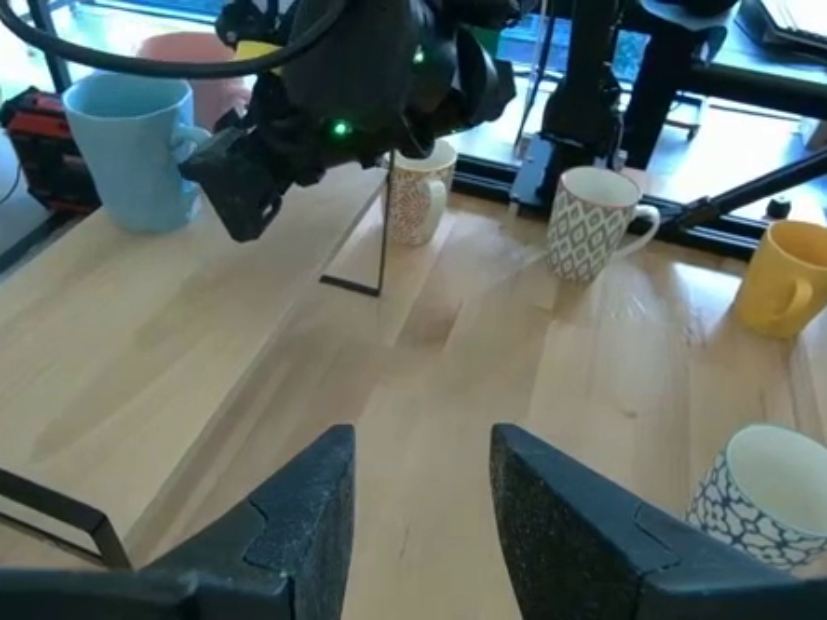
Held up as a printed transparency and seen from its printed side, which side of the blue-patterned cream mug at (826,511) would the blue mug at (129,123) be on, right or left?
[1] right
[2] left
2
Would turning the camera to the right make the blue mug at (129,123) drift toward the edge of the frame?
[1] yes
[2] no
1
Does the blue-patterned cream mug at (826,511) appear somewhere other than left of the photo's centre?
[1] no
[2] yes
2
